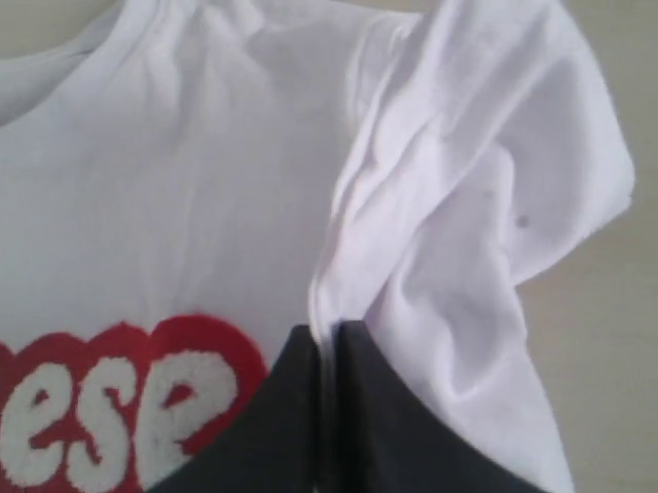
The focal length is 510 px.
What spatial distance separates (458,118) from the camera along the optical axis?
17.1 cm

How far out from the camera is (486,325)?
0.15 metres

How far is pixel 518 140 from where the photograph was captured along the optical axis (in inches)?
6.70

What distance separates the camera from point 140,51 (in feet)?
0.82

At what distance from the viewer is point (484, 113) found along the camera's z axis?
17.0cm

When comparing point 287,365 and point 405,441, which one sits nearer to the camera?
point 405,441

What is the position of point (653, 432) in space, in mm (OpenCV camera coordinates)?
(86, 56, 136)

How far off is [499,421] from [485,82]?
0.350ft

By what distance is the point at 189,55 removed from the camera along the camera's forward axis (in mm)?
242

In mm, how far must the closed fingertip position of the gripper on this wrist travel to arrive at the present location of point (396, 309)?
42

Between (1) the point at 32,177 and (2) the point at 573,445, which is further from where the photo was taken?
(1) the point at 32,177

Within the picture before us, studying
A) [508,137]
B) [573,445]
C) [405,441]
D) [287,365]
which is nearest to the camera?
[405,441]

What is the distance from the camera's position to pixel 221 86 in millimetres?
225

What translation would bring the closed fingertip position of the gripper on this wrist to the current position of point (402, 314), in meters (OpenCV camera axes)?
(0.021, -0.006, 0.036)

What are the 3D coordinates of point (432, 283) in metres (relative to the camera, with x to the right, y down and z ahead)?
(0.033, 0.019, 0.161)

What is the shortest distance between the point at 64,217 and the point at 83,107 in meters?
0.06

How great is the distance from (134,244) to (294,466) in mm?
166

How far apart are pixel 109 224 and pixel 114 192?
0.051 feet

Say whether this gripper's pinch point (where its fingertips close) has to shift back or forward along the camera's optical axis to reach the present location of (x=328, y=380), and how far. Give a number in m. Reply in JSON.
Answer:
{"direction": "back", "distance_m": 0.023}

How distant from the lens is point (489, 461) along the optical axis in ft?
0.21

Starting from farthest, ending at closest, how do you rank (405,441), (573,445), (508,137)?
(508,137), (573,445), (405,441)

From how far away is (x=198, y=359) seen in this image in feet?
0.59

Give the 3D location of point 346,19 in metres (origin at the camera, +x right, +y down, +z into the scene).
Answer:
(0.008, -0.087, 0.215)

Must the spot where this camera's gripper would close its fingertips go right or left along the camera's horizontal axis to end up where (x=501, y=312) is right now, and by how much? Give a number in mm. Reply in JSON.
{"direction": "right", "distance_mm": 50}

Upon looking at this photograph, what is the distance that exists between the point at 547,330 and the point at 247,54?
0.17 m

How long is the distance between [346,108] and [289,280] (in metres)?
0.07
